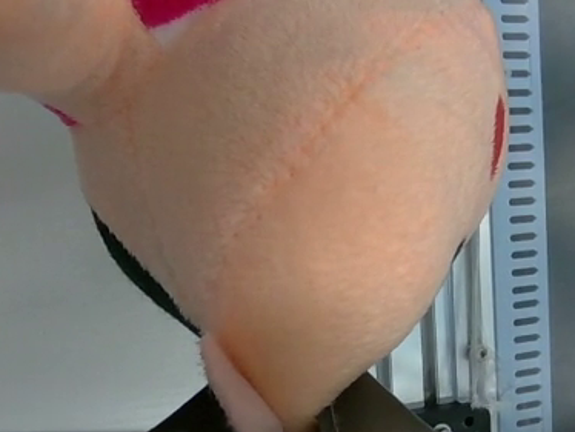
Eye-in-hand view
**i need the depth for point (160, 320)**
32.1 centimeters

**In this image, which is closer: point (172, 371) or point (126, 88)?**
Point (126, 88)

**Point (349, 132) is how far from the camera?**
8.6 centimeters

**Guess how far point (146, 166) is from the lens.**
9.6 centimeters

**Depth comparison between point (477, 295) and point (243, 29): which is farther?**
Point (477, 295)

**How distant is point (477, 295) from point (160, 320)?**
19.0 centimeters

